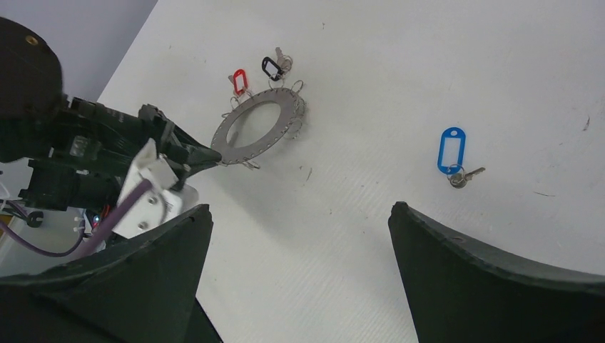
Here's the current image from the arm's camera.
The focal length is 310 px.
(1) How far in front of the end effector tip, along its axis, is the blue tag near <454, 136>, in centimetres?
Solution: about 14.5cm
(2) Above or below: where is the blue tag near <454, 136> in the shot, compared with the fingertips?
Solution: above
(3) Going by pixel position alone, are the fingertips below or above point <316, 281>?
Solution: above
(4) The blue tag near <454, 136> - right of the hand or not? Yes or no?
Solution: yes
